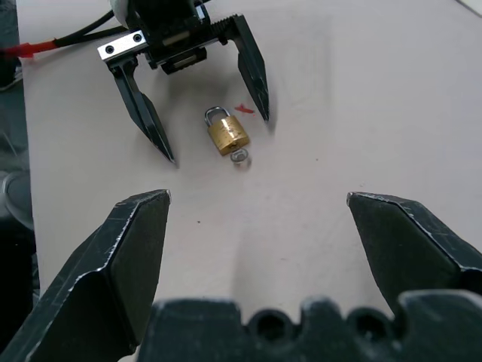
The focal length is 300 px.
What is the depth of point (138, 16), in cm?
17.8
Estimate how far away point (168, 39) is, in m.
0.187
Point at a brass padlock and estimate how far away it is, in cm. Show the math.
Position in the image: (228, 135)
Opposite edges: (211, 136), (237, 120)
Size in pixels = sqrt((237 - 211)**2 + (136 - 120)**2) = 31 px
Real size ~ 2.2 cm
Distance = focal length * real size / size in pixels = 300 * 2.2 / 31 = 21.3 cm
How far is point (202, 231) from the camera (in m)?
0.182
